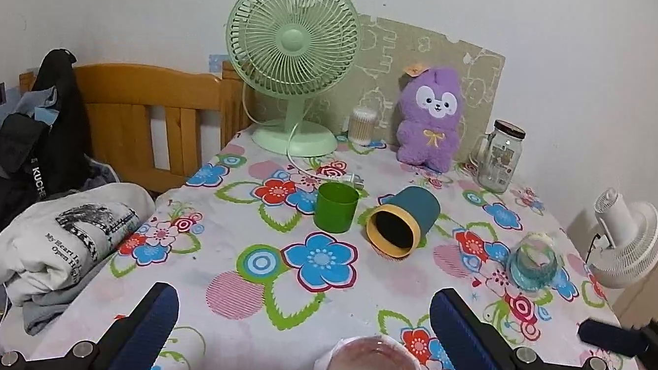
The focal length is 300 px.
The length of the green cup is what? approximately 2.8 inches
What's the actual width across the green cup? approximately 1.9 inches
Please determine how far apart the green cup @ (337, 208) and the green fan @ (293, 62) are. approximately 9.6 inches
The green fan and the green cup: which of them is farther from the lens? the green fan
